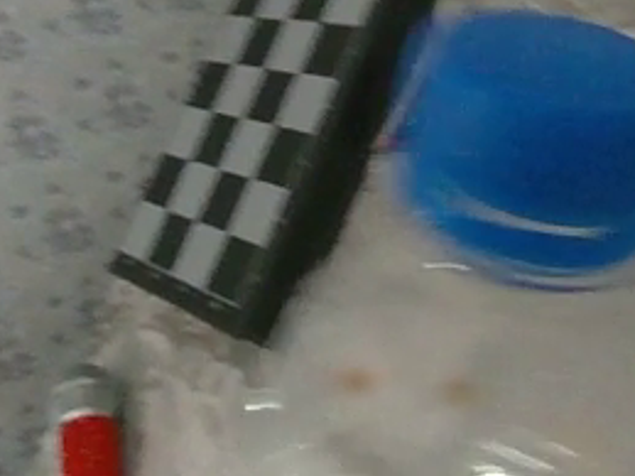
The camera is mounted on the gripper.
- From the viewpoint of this shot, is the point at (42, 28) under 200 centimetres away? (Y/N)
- Y
- distance camera the point at (60, 67)
I need it in centimeters.
- around 78.2 centimetres
- Relative to the point at (415, 40), how far back does the point at (121, 79) sit? I need it in centimeters.
- around 18.1 centimetres
- From the camera, how far is the point at (349, 207)? I need it in centimeters.
- around 63.1 centimetres
- Tell me if the point at (138, 467) is beyond 100 centimetres from the camera. (Y/N)
- N
- Say whether the point at (133, 361) is located less than 90 centimetres from the camera that shot this. (Y/N)
- Y
